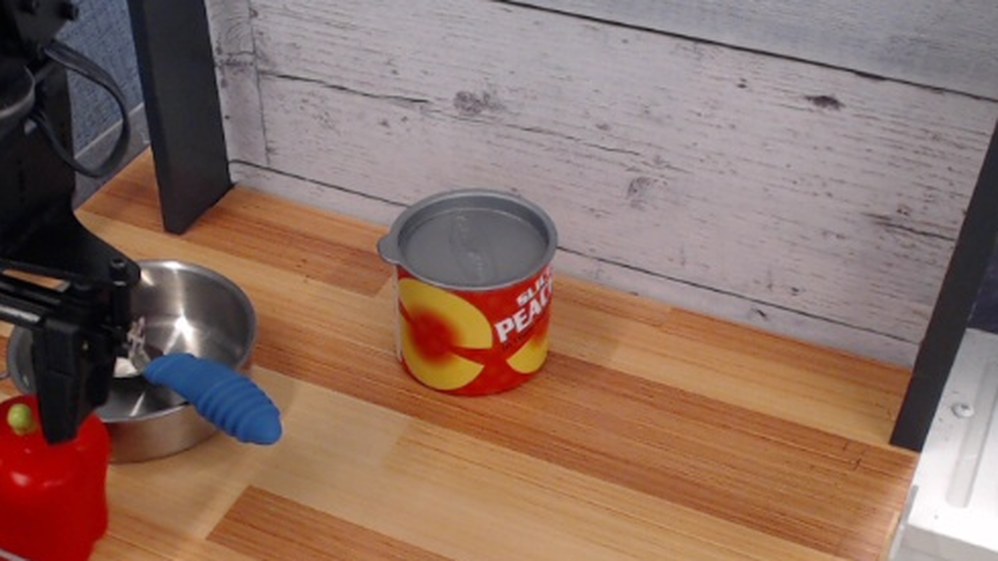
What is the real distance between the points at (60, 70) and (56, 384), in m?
0.09
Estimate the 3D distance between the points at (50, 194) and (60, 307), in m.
0.04
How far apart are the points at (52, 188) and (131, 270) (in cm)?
4.1
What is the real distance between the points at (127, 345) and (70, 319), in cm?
1.8
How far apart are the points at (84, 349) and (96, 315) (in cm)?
1.1
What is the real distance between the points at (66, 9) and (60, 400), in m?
0.11
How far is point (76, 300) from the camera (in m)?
0.36
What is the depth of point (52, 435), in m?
0.39
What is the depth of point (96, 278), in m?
0.35
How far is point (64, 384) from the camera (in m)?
0.37
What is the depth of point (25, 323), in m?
0.37
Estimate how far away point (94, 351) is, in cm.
37.5
